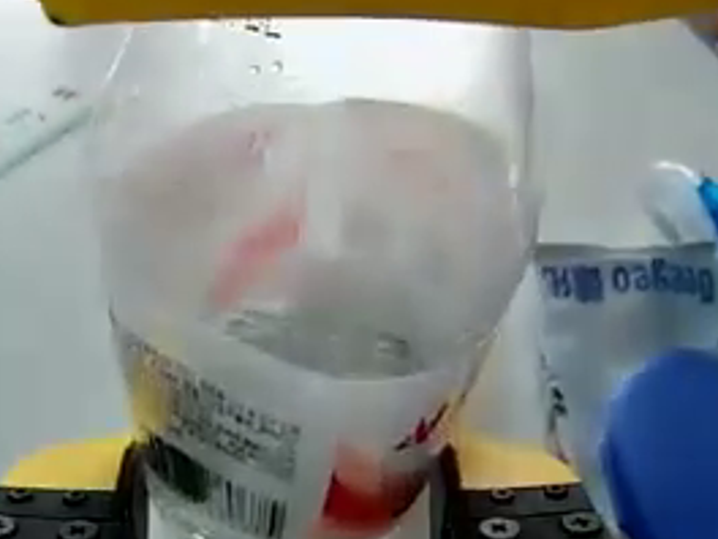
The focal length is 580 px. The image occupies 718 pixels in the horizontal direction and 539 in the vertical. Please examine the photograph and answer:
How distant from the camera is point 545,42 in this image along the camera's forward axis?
1.846ft

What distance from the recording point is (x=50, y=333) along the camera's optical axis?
0.186 meters

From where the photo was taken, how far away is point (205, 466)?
0.274 ft

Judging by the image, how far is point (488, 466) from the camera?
0.327 ft

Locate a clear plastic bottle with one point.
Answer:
(311,259)

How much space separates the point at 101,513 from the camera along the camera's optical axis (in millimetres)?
80

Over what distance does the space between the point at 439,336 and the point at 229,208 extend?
0.031 metres

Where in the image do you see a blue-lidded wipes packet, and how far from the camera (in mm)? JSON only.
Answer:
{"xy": [692, 464], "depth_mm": 166}

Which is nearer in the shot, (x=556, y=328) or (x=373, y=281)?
(x=373, y=281)

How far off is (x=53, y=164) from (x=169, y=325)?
0.246m

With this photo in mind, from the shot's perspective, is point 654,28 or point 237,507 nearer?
point 237,507

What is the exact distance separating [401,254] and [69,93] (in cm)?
34.4

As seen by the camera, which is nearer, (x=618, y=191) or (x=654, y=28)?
(x=618, y=191)

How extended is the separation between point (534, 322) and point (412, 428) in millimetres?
160

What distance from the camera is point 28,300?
195mm

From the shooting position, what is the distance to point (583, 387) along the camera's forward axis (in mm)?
190

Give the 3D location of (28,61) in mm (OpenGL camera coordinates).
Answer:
(-253, 157, -371)

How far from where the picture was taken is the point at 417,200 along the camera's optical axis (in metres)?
0.073

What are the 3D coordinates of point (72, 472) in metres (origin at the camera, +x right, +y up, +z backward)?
(-0.050, -0.038, -0.091)
